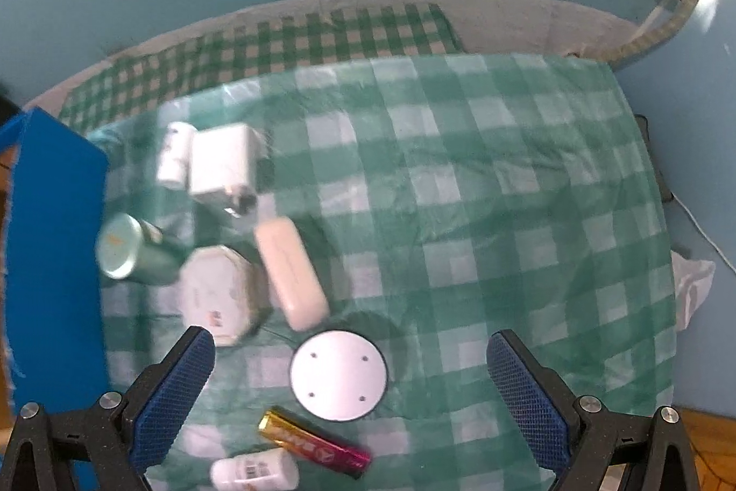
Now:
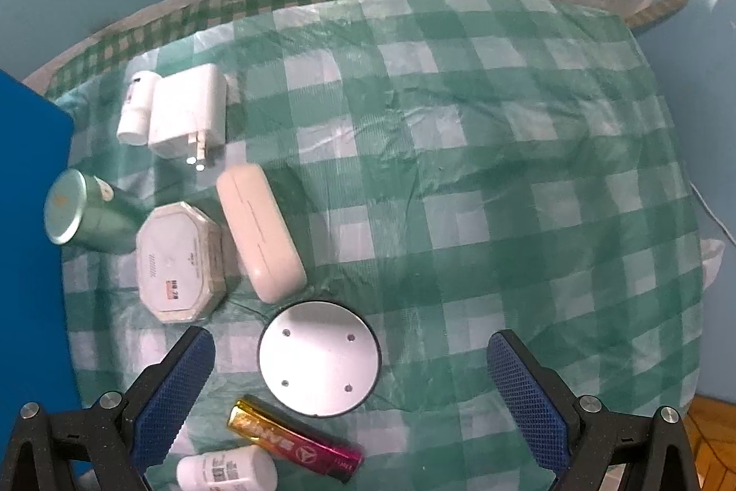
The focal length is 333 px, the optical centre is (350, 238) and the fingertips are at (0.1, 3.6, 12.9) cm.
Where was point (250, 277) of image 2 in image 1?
[284, 310]
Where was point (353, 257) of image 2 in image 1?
[365, 294]
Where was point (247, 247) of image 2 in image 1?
[282, 286]
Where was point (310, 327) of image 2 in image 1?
[332, 351]
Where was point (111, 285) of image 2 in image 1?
[151, 311]
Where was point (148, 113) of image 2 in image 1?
[187, 164]
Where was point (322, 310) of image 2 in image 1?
[342, 337]
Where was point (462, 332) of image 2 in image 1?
[454, 355]
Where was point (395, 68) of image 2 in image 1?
[402, 131]
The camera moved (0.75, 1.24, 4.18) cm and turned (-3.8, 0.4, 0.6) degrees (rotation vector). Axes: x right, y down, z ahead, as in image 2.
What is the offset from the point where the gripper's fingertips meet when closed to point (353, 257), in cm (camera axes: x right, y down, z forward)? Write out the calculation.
In image 1: (365, 294)
Lens distortion: too large to triangulate
Depth ~ 18.0 cm
Right of the camera = (x - centre x) * depth / focal length = (353 - 350) * 18.0 / 333 = 0.2 cm
Down from the camera = (y - centre y) * depth / focal length = (257 - 238) * 18.0 / 333 = 1.0 cm
Offset = (right, down, depth) - fingertips = (0.2, 1.0, 18.0) - (0.1, 3.6, 12.9) = (0.1, -2.6, 5.1) cm
Would closing now pinch that exact spot? no
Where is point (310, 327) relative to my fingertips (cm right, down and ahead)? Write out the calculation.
In image 1: (332, 351)
Lens distortion: small
Corrected for the turn = (332, 351) rotated by (3.8, -0.4, -0.6) degrees = (331, 327)
Shift in x = 331 - 310 = 21 px
Pixels from centre = 331 - 350 = -19 px
Depth = (focal length * move right - pixels from centre * move ahead) / shift = (333 * 0.75 - (-19) * 4.18) / 21 = (249.75 - (-79.42)) / 21 = 329.17 / 21 = 15.7 cm
Right of the camera ~ -1.9 cm
Down from the camera ~ 4.4 cm
Offset = (right, down, depth) - fingertips = (-1.9, 4.4, 15.7) - (0.1, 3.6, 12.9) = (-2.0, 0.8, 2.8) cm
Would closing now pinch that exact spot? no
